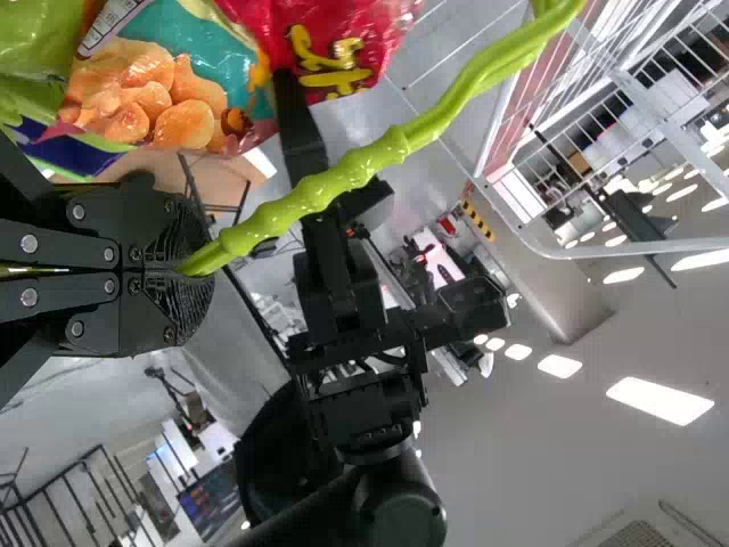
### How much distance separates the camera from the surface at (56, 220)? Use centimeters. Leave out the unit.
12.4

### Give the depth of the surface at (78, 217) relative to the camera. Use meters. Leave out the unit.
0.127

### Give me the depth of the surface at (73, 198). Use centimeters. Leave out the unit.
12.6

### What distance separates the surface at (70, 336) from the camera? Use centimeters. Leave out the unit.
12.6

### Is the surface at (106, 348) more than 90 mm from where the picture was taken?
yes

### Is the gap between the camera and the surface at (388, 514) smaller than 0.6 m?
yes

